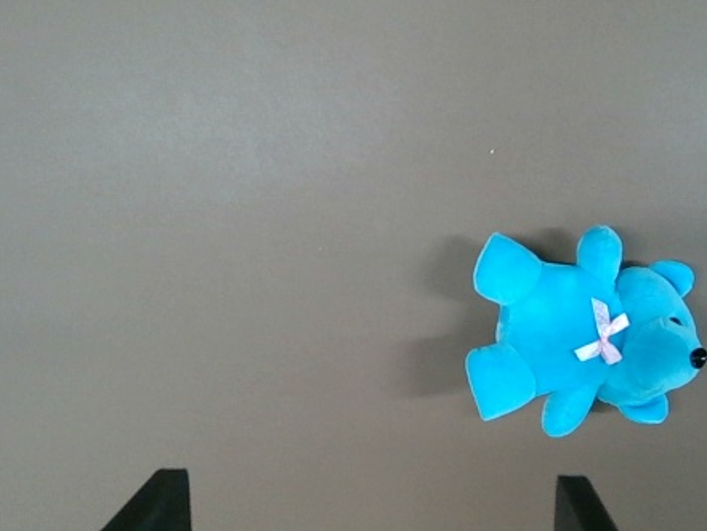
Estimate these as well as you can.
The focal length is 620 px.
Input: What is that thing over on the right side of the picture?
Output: A blue teddy bear
Input: please estimate depth for the blue teddy at (585, 331)
Output: Close to 47.5 cm.
Input: Estimate, in the real 3D scene, the distance from pixel (483, 2) to the blue teddy at (585, 331).
Output: Best guess: 27.8 cm.
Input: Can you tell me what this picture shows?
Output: A bright blue teddy bear with a pale bow lies on a plain grey-brown surface, with two dark gripper fingers at the bottom edge.
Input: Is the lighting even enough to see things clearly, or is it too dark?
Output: Clear enough, with soft shadows
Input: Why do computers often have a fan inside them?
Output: The fan moves air to keep the parts from overheating.
Input: Answer this for the image: pixel (114, 321) closer to the camera than pixel (484, 376)?
Output: No
